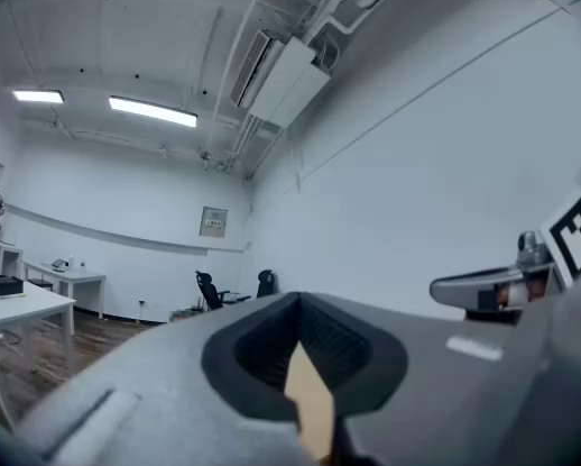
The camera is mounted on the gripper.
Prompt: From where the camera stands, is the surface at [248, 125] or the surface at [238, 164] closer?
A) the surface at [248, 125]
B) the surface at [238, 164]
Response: A) the surface at [248, 125]

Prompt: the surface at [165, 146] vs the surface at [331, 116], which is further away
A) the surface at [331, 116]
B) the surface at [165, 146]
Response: B) the surface at [165, 146]

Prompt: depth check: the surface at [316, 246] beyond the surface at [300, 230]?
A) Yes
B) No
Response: B) No

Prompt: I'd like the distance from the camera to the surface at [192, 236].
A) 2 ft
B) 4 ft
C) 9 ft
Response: C) 9 ft

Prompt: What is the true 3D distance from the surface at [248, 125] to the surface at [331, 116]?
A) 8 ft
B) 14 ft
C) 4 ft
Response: C) 4 ft

